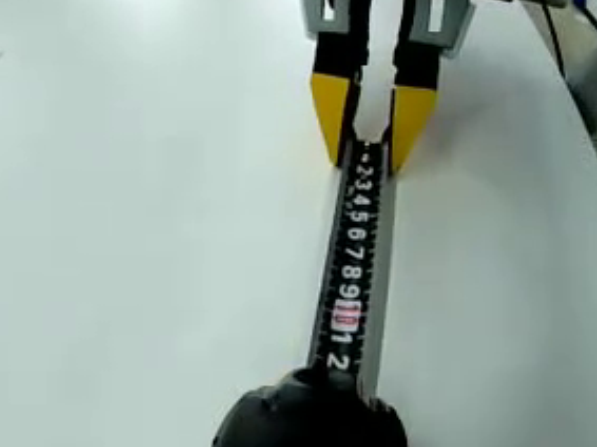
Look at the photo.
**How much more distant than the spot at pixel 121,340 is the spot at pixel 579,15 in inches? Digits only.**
79.6

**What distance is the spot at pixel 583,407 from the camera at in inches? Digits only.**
5.9

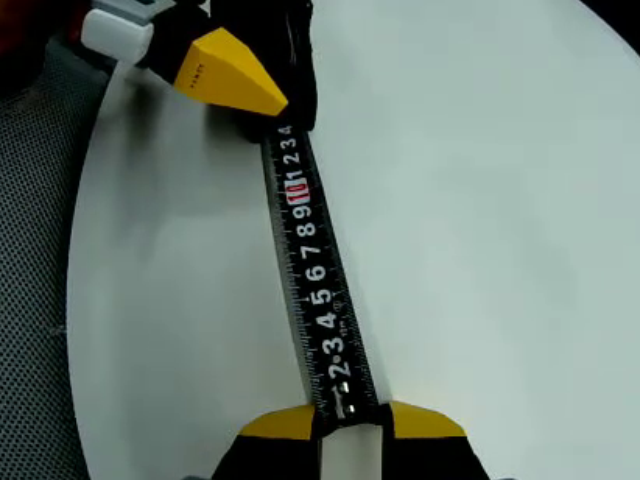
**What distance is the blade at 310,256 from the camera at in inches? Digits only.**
5.2

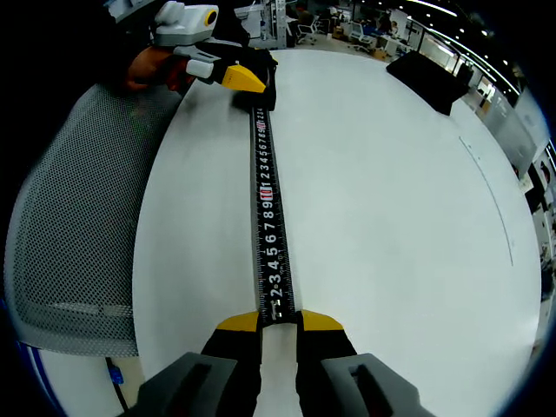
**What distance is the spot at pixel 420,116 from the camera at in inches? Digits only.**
8.9

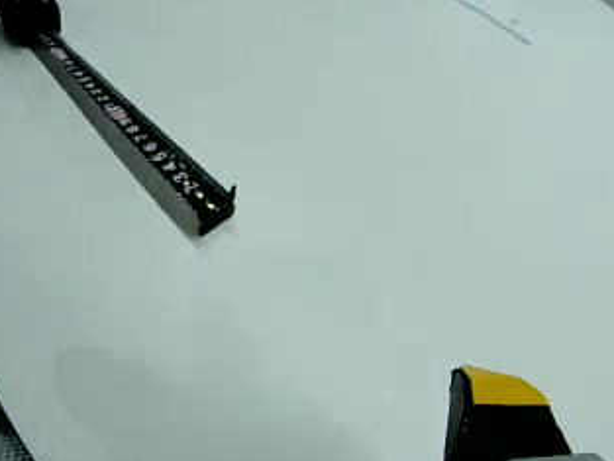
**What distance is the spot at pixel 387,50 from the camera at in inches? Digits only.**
13.0

